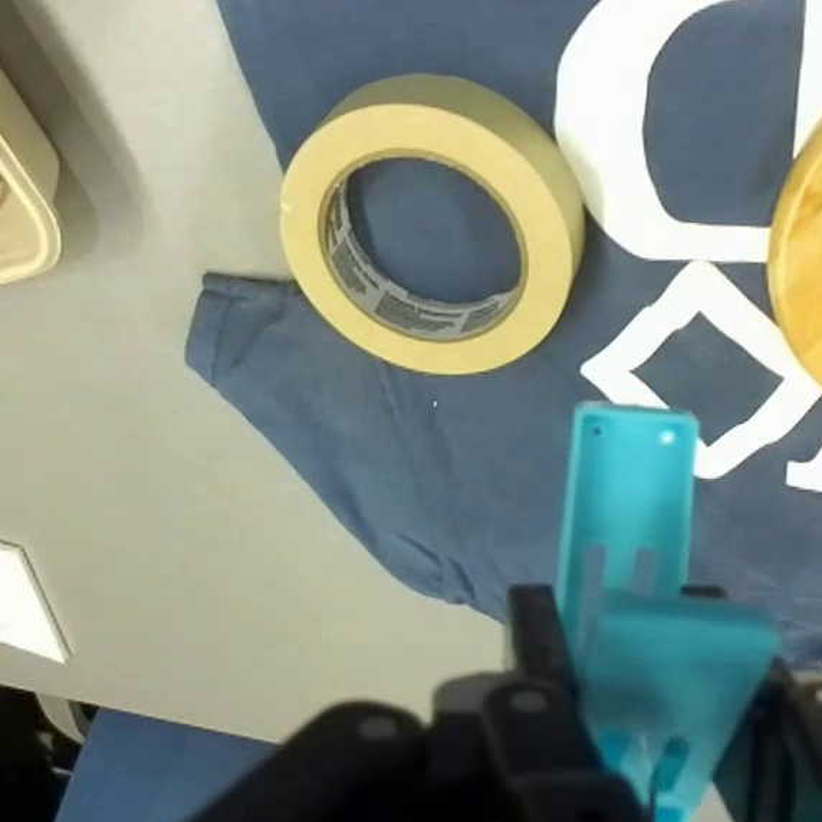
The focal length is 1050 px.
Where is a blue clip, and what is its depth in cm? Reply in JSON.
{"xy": [673, 651], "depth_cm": 14.2}
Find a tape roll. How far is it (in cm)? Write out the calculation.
Location: (417, 117)
Opposite edges: (319, 127), (552, 324)
Apparent size = √((552 - 319)² + (324 - 127)²) = 305 px
Physical size ≈ 10.9 cm
Distance = focal length × physical size / apparent size = 1050 × 10.9 / 305 = 37.5 cm
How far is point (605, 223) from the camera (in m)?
0.384
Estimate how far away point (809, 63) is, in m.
0.319
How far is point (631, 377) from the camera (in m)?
0.430
